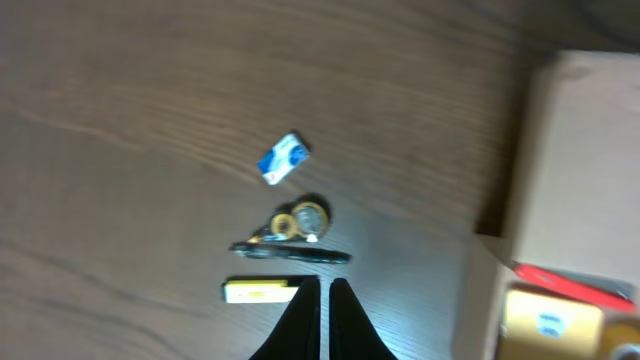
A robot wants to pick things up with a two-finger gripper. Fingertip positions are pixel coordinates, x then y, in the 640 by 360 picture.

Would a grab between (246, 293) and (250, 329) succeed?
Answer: No

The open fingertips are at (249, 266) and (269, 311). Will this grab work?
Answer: Yes

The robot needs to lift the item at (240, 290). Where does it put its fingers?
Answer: [[256, 271], [260, 307]]

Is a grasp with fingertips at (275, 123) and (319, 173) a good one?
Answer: Yes

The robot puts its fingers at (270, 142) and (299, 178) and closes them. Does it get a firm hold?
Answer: Yes

